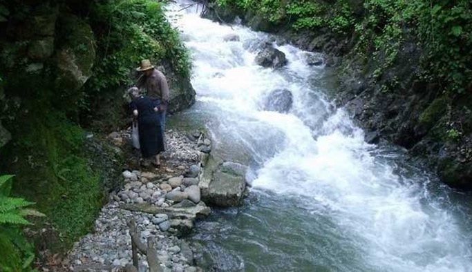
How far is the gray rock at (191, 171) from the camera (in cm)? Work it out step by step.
Opposite edges: (185, 171), (200, 171)
True size ~ 27.4 cm
Apparent size = 200 - 185 = 15 px
Focal length ~ 460 px
Depth = focal length * true size / apparent size = 460 * 27.4 / 15 = 840.3 cm
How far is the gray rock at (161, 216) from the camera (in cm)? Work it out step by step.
Opposite edges: (155, 215), (168, 217)
True size ~ 21.1 cm
Apparent size = sqrt((168 - 155)**2 + (217 - 215)**2) = 13 px
Depth = focal length * true size / apparent size = 460 * 21.1 / 13 = 746.6 cm
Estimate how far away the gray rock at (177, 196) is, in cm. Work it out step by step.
Opposite edges: (164, 195), (187, 197)
True size ~ 38.7 cm
Apparent size = sqrt((187 - 164)**2 + (197 - 195)**2) = 23 px
Depth = focal length * true size / apparent size = 460 * 38.7 / 23 = 774.0 cm
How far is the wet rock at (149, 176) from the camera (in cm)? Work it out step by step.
Opposite edges: (141, 172), (156, 179)
True size ~ 30.1 cm
Apparent size = sqrt((156 - 141)**2 + (179 - 172)**2) = 17 px
Depth = focal length * true size / apparent size = 460 * 30.1 / 17 = 814.5 cm
